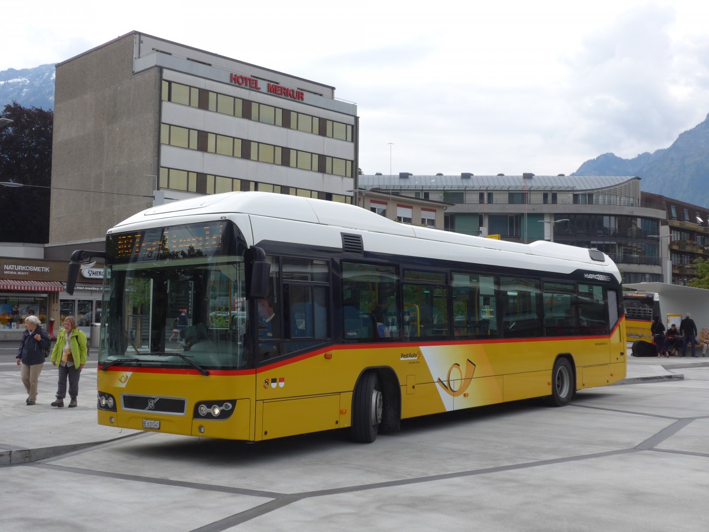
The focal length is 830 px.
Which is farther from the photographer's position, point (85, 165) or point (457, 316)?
point (85, 165)

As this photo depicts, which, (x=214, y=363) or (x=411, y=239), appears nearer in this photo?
(x=214, y=363)

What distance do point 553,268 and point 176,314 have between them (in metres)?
8.76

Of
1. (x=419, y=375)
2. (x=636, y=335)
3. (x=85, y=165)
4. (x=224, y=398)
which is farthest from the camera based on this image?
(x=85, y=165)

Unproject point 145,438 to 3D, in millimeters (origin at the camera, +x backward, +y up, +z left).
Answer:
(-11844, -2472, 2995)

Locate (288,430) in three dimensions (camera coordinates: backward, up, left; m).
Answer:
(-9.70, -1.92, 0.77)

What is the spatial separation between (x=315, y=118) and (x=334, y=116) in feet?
6.20

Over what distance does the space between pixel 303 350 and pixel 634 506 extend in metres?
4.22

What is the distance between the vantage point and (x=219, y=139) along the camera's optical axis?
171ft

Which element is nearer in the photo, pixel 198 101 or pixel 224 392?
pixel 224 392

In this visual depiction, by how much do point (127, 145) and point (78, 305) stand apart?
444 inches

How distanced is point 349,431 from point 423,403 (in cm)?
142

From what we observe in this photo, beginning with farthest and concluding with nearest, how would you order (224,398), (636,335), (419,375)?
1. (636,335)
2. (419,375)
3. (224,398)

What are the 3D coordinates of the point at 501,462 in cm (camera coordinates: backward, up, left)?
(-968, -230, -172)

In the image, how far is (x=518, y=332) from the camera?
14633 millimetres

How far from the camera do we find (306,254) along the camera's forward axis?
1028 centimetres

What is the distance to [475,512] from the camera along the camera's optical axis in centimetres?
704

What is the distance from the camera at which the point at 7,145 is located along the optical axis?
58.7 m

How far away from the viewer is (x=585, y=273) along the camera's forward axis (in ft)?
56.1

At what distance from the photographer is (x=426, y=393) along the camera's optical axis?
12273 millimetres

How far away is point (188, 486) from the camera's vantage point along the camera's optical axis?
8.30 m

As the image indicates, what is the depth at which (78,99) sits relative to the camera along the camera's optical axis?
5631 centimetres

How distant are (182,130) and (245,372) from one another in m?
43.4
